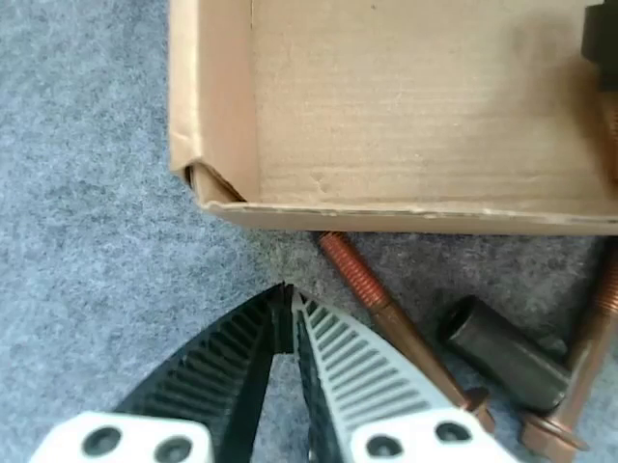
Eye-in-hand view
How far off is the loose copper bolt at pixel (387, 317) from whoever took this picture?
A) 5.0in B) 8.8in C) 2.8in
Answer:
A) 5.0in
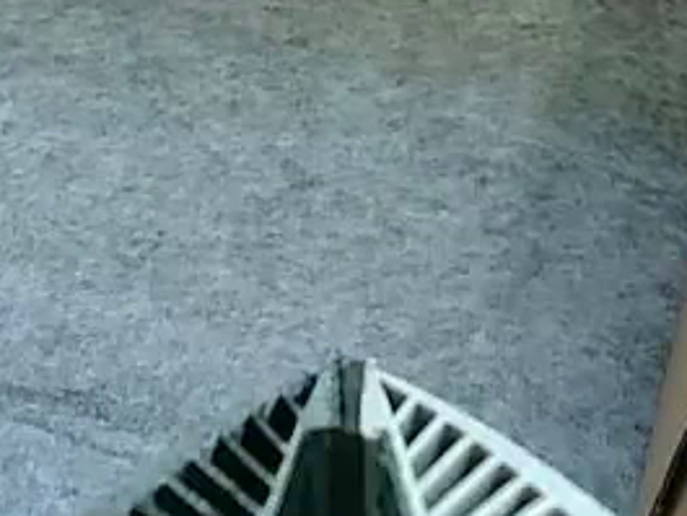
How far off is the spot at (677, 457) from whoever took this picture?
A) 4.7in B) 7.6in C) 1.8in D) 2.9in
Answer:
B) 7.6in
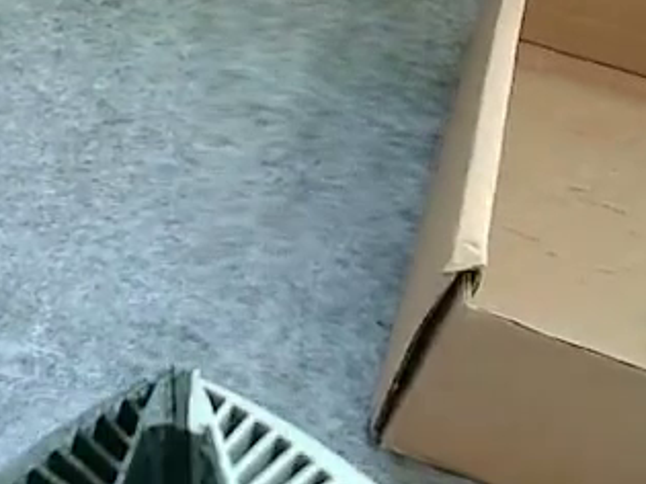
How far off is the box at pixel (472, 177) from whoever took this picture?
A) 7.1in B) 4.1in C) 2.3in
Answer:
A) 7.1in
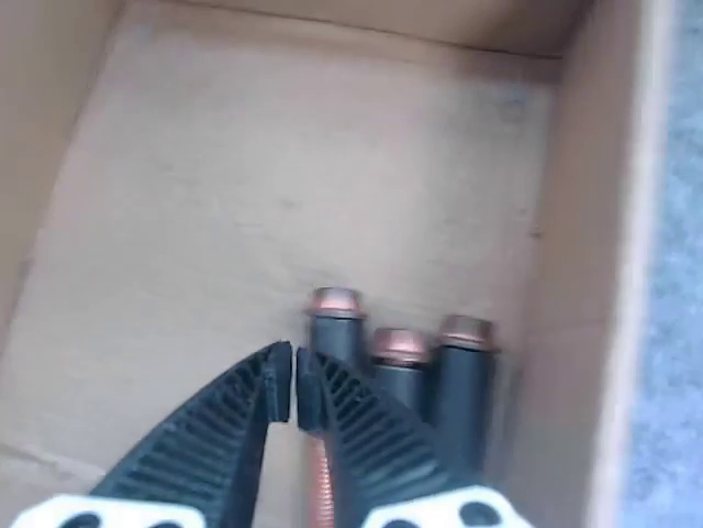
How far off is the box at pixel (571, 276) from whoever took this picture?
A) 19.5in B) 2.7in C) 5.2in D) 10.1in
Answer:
C) 5.2in
